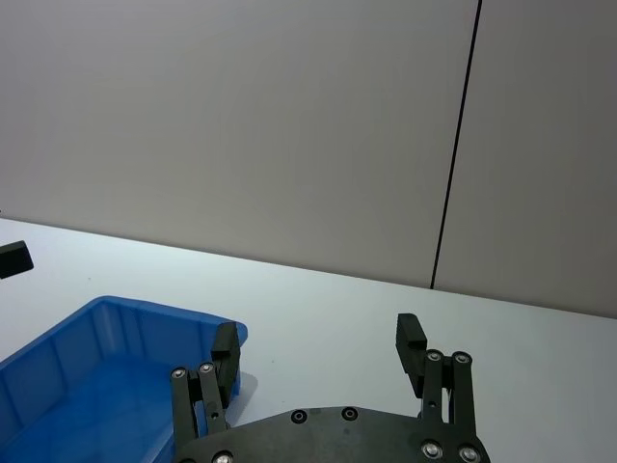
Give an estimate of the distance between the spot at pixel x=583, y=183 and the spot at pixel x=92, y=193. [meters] 0.773 m
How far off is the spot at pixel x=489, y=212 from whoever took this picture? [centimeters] 50.9 cm
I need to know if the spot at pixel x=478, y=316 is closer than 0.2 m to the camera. nope
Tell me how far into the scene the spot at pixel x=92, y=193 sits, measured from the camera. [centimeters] 69.8 cm
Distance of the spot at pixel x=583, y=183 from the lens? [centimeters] 45.8 cm
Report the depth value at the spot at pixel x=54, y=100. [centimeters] 64.1 cm
